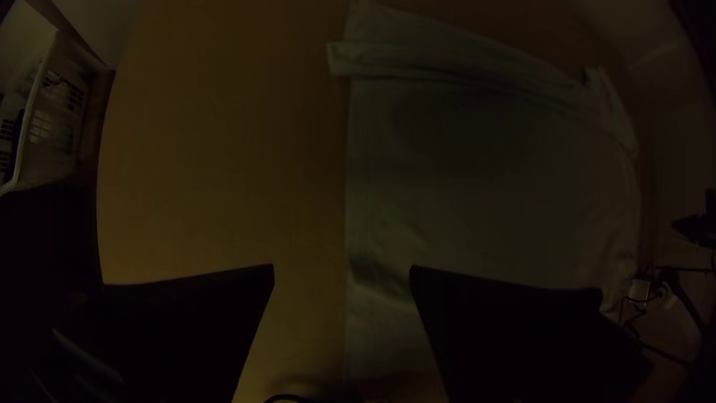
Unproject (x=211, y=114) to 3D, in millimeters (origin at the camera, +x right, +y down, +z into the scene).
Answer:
(-123, -85, 211)

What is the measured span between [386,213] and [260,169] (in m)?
0.11

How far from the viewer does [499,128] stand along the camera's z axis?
0.23 metres

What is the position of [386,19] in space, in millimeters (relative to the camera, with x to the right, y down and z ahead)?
(50, -206, 230)

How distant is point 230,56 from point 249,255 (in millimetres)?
200

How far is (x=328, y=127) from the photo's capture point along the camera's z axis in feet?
0.72

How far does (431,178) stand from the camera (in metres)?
0.22

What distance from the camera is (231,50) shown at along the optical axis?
0.22 meters

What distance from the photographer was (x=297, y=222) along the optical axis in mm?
212

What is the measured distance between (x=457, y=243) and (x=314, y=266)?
13.2cm

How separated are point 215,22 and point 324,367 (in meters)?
0.39

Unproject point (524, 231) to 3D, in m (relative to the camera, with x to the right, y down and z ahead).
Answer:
(0.199, 0.030, 0.228)

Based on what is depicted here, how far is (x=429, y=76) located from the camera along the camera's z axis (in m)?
0.23

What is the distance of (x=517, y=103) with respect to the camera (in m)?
0.23

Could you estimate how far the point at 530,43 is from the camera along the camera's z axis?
250 mm

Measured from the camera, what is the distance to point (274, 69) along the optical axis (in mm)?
218

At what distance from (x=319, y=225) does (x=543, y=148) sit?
27.4cm

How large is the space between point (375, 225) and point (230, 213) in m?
0.12
